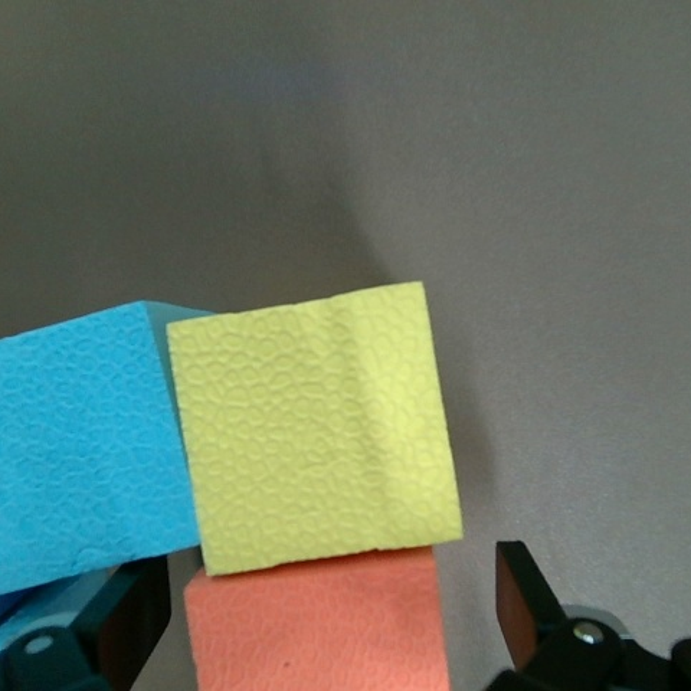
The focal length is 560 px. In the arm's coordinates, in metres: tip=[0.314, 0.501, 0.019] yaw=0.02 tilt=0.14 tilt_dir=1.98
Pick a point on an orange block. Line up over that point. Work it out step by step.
Orange block: at (346, 622)
Going straight down, the gripper lands at: (333, 550)
Error right in the picture ≈ 0.007 m
Error up in the picture ≈ -0.002 m
Picture right, in the arm's axes = (cos(yaw), sin(yaw)) = (cos(0.02), sin(0.02)) = (1.000, 0.020)
Picture up, in the arm's axes = (-sin(yaw), cos(yaw)) = (-0.020, 1.000)
Move = error right × picture right + error up × picture up = 0.007 × (1.000, 0.020) + (-0.002) × (-0.020, 1.000) = (0.007, -0.002) m
Goal = tip + move = (0.314, 0.501) + (0.007, -0.002) = (0.321, 0.499) m
Length of the move = √(0.007² + (-0.002)²) = 0.007 m
Already lined up (within 0.02 m)? 0.007 < 0.02, so yes
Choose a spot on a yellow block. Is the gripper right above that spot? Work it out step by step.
Yellow block: at (314, 425)
Going straight down, the gripper lands at: (333, 550)
Error right in the picture ≈ 0.001 m
Error up in the picture ≈ 0.041 m
Picture right, in the arm's axes = (cos(yaw), sin(yaw)) = (cos(0.02), sin(0.02)) = (1.000, 0.020)
Picture up, in the arm's axes = (-sin(yaw), cos(yaw)) = (-0.020, 1.000)
Move = error right × picture right + error up × picture up = 0.001 × (1.000, 0.020) + 0.041 × (-0.020, 1.000) = (0.000, 0.041) m
Goal = tip + move = (0.314, 0.501) + (0.000, 0.041) = (0.314, 0.542) m
Length of the move = √(0.000² + 0.041²) = 0.041 m
Lined up (within 0.02 m)? 0.041 ≥ 0.02, so no
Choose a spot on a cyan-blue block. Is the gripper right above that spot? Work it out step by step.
Cyan-blue block: at (55, 418)
Going straight down, the gripper lands at: (333, 550)
Error right in the picture ≈ -0.058 m
Error up in the picture ≈ 0.043 m
Picture right, in the arm's axes = (cos(yaw), sin(yaw)) = (cos(0.02), sin(0.02)) = (1.000, 0.020)
Picture up, in the arm's axes = (-sin(yaw), cos(yaw)) = (-0.020, 1.000)
Move = error right × picture right + error up × picture up = -0.058 × (1.000, 0.020) + 0.043 × (-0.020, 1.000) = (-0.059, 0.042) m
Goal = tip + move = (0.314, 0.501) + (-0.059, 0.042) = (0.255, 0.543) m
Length of the move = √((-0.059)² + 0.042²) = 0.072 m
Lined up (within 0.02 m)? 0.072 ≥ 0.02, so no
